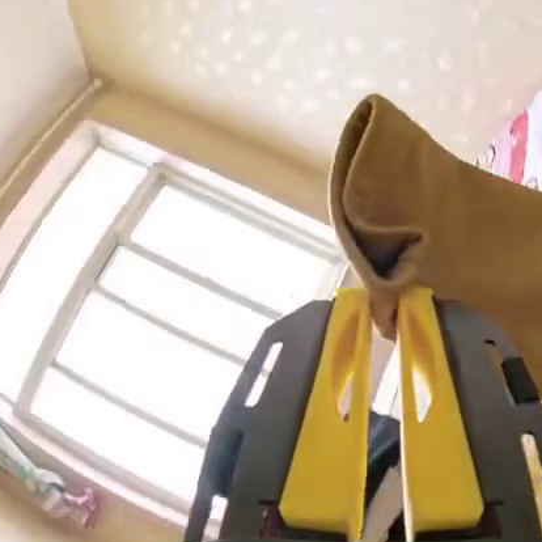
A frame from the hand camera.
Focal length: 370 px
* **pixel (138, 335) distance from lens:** 2.27 metres
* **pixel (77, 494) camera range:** 1.82 metres
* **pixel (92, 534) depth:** 1.72 metres
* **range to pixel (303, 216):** 2.23 metres
